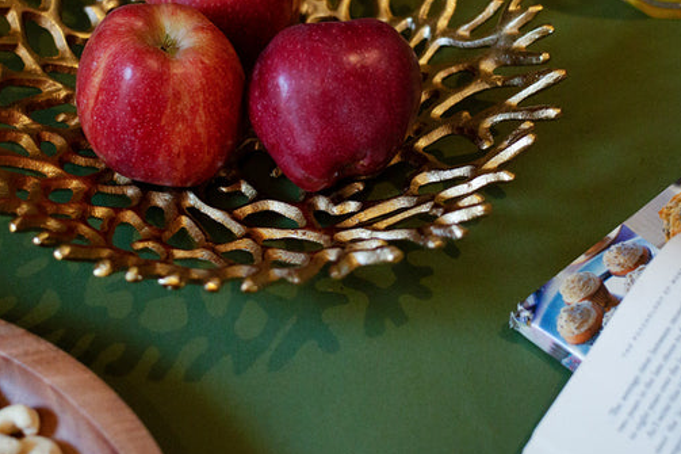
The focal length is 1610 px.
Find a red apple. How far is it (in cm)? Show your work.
Location: (160, 94)
Edge pixels: (130, 4), (190, 186)
Size in pixels = √((190 - 130)² + (186 - 4)²) = 192 px
True size ≈ 8.1 cm
Depth = focal length · true size / size in pixels = 1610 · 8.1 / 192 = 67.9 cm
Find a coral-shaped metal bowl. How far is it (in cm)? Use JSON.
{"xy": [249, 194], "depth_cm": 70.2}
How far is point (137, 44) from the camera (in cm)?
67.6
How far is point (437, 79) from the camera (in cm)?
75.0
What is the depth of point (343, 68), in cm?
67.2
